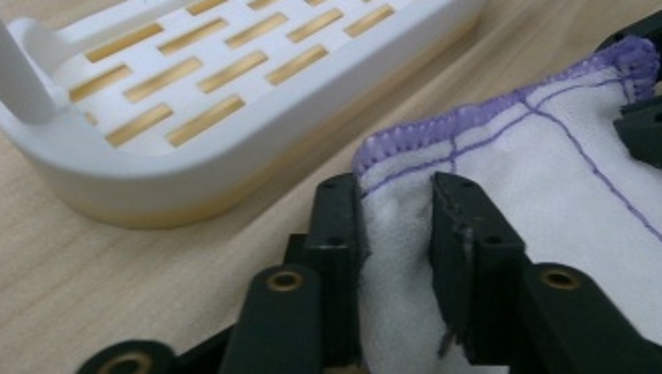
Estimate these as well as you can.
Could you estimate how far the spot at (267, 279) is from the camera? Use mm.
approximately 70 mm

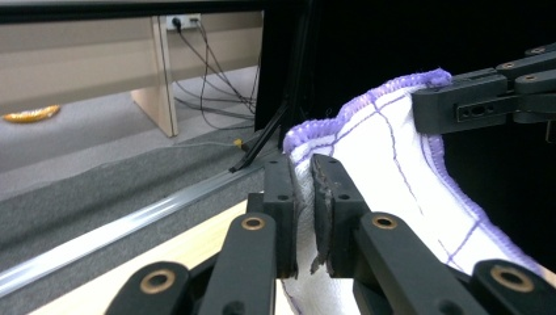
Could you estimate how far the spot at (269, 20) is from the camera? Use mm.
approximately 1182 mm

